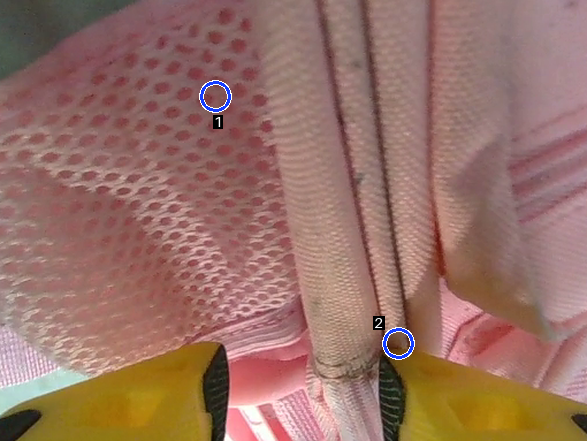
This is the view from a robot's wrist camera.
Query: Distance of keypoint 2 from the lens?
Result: Estimated at 9.9 cm.
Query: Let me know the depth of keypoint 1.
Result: The depth is 8.2 cm.
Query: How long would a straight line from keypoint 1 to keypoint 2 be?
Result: Roughly 6.4 cm.
